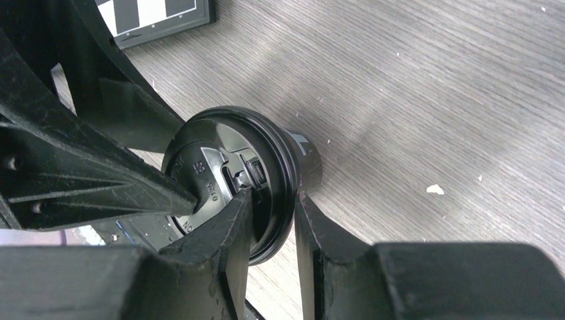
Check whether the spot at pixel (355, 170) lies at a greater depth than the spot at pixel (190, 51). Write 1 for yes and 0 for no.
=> 0
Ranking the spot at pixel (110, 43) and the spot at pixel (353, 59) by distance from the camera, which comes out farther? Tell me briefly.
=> Probably the spot at pixel (353, 59).
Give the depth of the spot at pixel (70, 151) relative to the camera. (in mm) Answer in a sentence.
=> That's 115 mm.
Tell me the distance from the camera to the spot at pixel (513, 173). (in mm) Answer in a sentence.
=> I'd estimate 177 mm.
